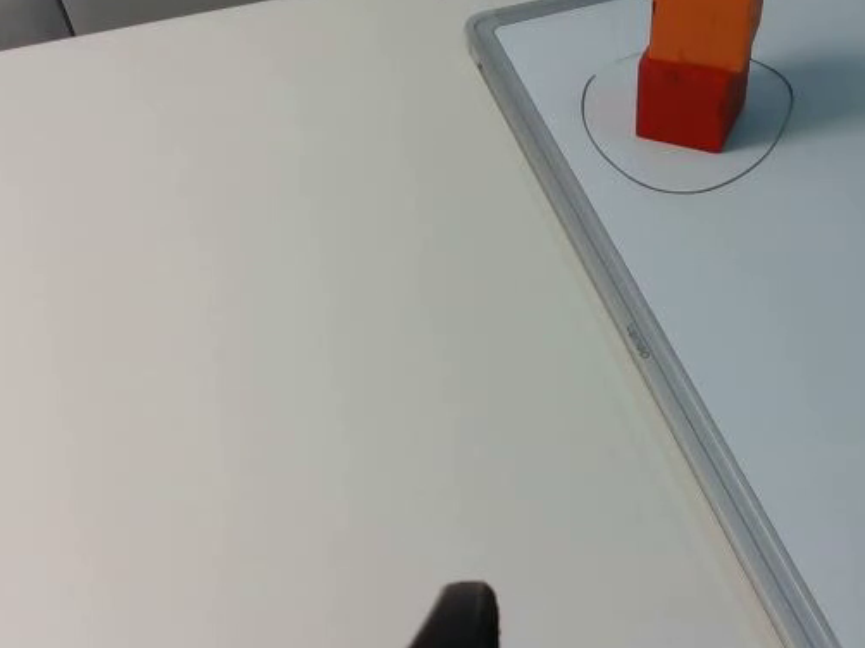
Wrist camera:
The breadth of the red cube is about 0.058 metres.
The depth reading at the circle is 0.589 metres.
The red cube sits 0.573 metres from the camera.
